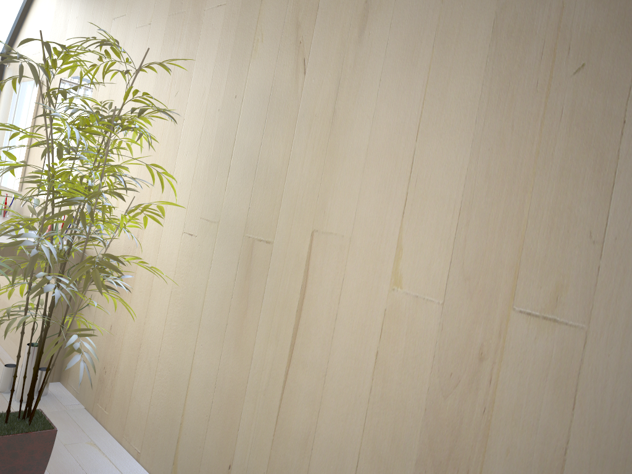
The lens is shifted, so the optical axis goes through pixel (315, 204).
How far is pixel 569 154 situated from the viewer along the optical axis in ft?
4.20

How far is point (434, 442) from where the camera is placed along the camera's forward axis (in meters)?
1.42

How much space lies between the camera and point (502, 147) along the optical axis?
140cm

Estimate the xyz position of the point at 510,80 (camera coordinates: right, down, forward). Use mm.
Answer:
(504, -320, 1414)

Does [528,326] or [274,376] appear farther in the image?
[274,376]

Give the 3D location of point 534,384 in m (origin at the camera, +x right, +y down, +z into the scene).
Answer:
(0.50, 0.42, 1.26)

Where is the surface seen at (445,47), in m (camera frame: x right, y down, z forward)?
(0.37, -0.45, 1.58)

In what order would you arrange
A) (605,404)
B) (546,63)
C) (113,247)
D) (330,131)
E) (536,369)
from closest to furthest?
(605,404) < (536,369) < (546,63) < (330,131) < (113,247)

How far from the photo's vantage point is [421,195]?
5.12 ft

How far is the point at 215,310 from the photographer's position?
7.15 feet

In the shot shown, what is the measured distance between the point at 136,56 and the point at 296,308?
1928 mm

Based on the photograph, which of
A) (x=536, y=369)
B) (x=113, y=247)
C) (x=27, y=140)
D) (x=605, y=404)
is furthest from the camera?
(x=27, y=140)

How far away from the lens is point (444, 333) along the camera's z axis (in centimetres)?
144

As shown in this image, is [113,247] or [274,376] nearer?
[274,376]

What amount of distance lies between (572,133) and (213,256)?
4.78ft

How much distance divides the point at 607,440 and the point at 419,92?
998mm

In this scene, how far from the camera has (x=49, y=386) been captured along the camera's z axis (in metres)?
3.06

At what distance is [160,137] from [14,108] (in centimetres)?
257

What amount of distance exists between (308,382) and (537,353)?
30.1 inches

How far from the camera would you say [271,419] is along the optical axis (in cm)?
186

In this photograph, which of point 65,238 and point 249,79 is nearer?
point 249,79

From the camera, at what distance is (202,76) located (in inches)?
99.2

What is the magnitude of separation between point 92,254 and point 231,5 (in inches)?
63.2
